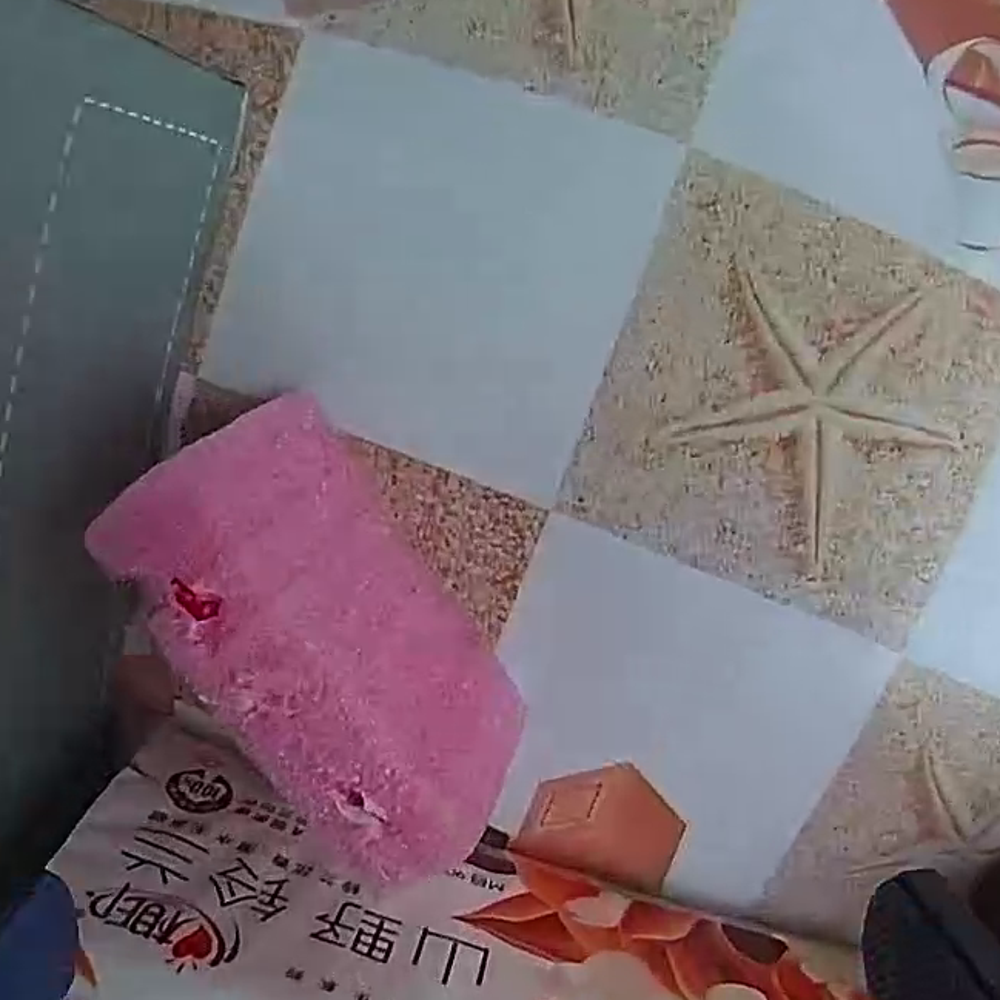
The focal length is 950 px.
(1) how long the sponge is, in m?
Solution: about 0.067 metres
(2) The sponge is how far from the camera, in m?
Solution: about 0.122 metres
